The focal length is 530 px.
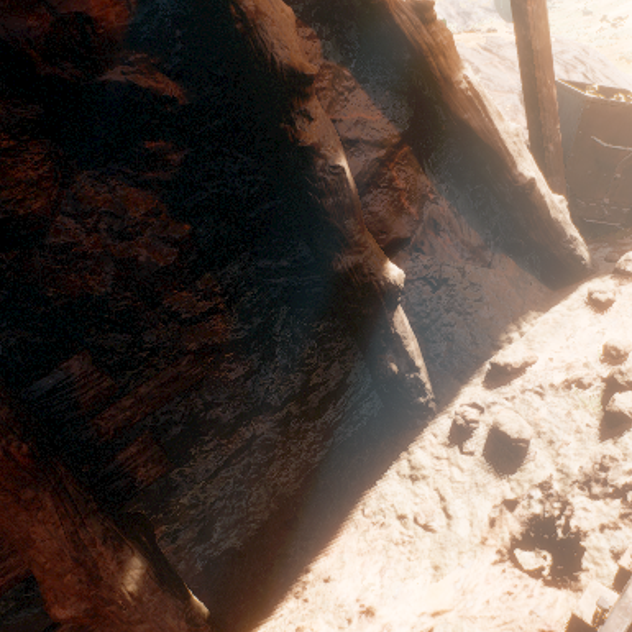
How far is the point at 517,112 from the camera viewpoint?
6429 mm

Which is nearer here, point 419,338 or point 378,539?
point 378,539

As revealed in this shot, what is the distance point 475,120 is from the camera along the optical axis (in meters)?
3.45

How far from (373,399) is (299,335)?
0.86 metres

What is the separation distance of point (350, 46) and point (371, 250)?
1.29 meters

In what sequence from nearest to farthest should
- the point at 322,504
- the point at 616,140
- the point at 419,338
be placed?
the point at 322,504, the point at 419,338, the point at 616,140

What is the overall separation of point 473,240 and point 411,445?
65.2 inches

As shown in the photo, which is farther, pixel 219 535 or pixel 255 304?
pixel 219 535

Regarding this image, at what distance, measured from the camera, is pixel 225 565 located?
3.68 metres

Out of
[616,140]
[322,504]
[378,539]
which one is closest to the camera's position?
[378,539]

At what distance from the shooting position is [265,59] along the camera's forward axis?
8.73ft

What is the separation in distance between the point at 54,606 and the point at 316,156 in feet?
7.71

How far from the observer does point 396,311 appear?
11.0 feet

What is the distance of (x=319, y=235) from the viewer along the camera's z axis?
10.0ft

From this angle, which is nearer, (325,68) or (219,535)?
(325,68)

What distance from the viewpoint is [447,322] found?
3943mm

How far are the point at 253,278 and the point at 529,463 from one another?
6.96ft

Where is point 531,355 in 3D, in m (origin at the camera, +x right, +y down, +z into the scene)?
(1.61, 0.29, 3.72)

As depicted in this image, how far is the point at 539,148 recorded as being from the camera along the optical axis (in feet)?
15.0

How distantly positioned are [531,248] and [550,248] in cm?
44

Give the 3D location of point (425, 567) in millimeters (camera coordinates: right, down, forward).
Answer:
(661, 1469, 3064)

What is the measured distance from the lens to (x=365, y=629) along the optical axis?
289 cm

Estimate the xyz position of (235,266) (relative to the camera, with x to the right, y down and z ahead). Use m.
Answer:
(-0.46, -0.30, 3.27)
